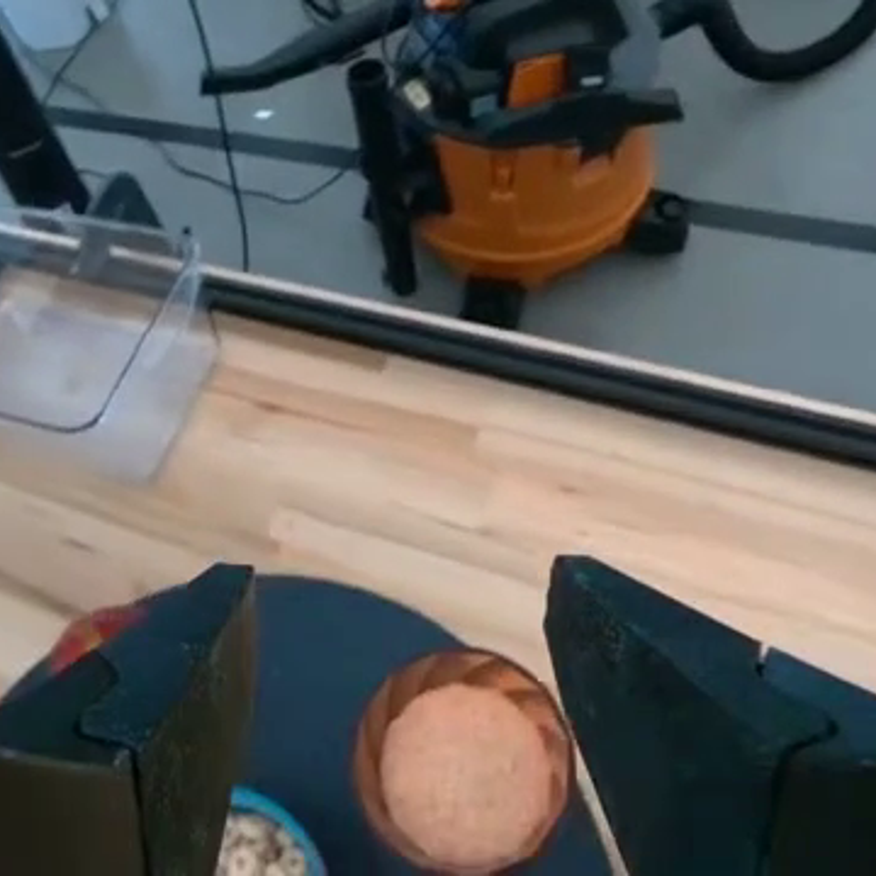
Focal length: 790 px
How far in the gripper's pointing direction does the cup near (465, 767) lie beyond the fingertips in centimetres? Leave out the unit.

16.1

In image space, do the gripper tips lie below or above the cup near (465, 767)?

above

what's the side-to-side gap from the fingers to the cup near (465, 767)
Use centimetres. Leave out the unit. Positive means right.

4.2

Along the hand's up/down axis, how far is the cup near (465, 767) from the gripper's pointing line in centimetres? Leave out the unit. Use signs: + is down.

18.2

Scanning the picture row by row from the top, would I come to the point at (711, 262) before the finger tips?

yes

